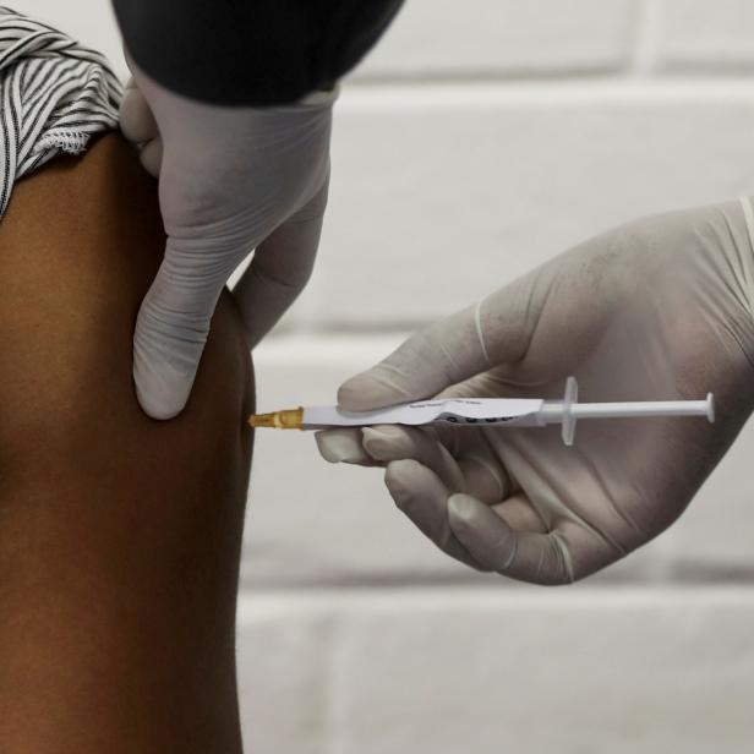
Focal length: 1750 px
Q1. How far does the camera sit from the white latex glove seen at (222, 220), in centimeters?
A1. 50.0 cm

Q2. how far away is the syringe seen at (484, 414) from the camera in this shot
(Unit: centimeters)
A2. 55.7 cm

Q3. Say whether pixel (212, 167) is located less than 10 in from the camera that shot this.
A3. no

